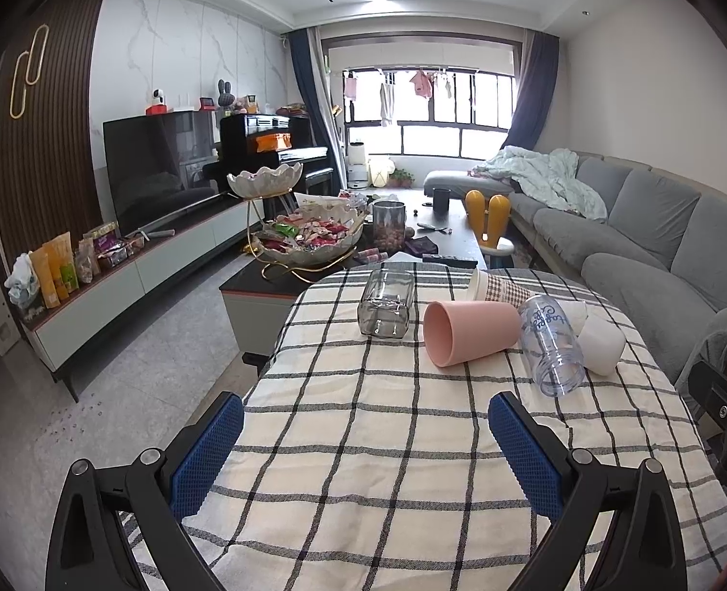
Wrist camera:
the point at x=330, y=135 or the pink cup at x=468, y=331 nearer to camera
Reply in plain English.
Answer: The pink cup at x=468, y=331 is nearer.
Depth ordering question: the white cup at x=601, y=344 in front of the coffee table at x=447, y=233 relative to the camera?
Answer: Yep
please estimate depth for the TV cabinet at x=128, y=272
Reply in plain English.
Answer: Somewhere near 110cm.
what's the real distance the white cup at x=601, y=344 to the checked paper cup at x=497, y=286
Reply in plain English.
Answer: I'd say 16cm.
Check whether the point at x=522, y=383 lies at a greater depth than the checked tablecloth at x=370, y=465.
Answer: Yep
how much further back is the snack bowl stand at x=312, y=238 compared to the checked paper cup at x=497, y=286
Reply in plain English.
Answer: That's about 36cm.
